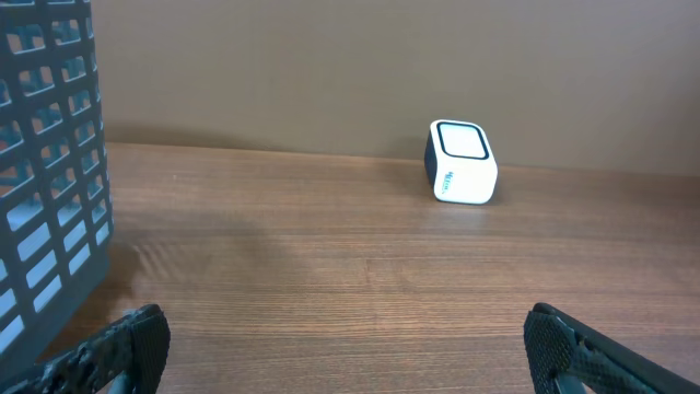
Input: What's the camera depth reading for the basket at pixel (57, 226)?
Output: Approx. 244 millimetres.
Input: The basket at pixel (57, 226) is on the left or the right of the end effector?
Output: Left.
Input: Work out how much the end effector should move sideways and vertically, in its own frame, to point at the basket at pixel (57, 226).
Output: Left: 203 millimetres / down: 53 millimetres.
